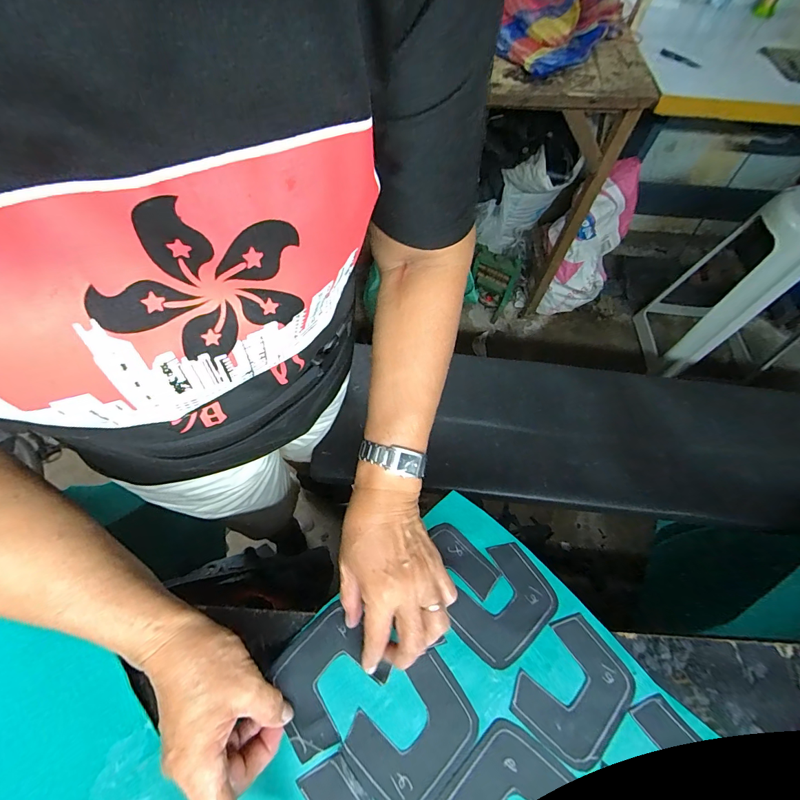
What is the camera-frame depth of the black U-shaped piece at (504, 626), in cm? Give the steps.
Edge pixels: (533, 563), (467, 645)
Physical span across the line of sight ≈ 9.8 cm
Span in pixels = √((533 - 467)² + (645 - 563)²) = 105 px
Focal length ≈ 380 px
Depth = focal length × physical span / span in pixels = 380 × 9.8 / 105 = 35.5 cm
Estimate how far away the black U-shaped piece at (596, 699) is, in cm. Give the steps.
Edge pixels: (607, 644), (542, 741)
Physical span across the line of sight ≈ 9.9 cm
Span in pixels = √((607 - 542)² + (741 - 644)²) = 117 px
Depth = focal length × physical span / span in pixels = 380 × 9.9 / 117 = 32.2 cm
